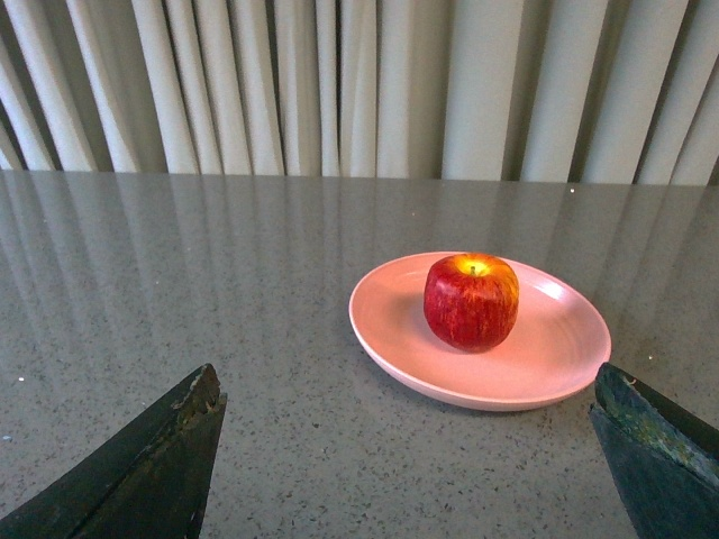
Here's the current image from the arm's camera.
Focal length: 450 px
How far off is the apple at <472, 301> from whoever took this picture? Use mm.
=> About 302 millimetres.
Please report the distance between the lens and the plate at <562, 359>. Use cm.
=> About 32.8 centimetres.
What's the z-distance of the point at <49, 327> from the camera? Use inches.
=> About 14.3 inches.
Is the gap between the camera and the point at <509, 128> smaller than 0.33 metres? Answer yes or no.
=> No.
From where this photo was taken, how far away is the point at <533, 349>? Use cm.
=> About 34.3 centimetres.
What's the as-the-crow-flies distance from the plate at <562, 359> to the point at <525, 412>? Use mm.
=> About 61 millimetres.
